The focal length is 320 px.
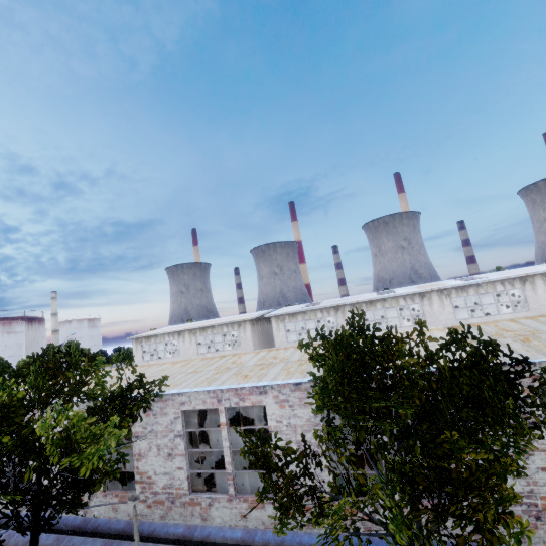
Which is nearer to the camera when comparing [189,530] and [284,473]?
[284,473]

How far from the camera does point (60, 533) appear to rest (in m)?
11.5

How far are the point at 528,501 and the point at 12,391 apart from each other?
49.9 feet

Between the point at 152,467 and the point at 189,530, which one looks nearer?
the point at 189,530

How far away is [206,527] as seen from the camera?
10.1 metres

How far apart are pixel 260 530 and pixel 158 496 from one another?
5.61 metres

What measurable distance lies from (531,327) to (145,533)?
1580 cm

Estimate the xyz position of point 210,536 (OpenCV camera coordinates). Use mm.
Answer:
(-1949, 8041, 9872)

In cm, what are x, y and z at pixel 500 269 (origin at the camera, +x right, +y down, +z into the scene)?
(4672, -51, 6966)

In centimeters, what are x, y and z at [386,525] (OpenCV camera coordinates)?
(176, 399, 527)

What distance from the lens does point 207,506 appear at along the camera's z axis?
12.4m

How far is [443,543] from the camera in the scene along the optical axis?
432cm

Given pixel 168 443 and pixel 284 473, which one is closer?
pixel 284 473

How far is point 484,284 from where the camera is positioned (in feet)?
98.6

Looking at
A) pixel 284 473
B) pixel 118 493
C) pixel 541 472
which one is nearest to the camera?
pixel 284 473

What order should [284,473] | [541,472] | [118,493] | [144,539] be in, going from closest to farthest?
[284,473], [541,472], [144,539], [118,493]

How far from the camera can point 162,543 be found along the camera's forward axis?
10.3 metres

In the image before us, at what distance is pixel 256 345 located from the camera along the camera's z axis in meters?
37.0

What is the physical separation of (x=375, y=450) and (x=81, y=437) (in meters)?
6.89

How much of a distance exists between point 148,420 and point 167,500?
3.09 meters

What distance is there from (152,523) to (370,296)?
28.4 meters

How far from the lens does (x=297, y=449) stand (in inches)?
264

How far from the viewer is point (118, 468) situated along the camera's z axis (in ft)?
30.8
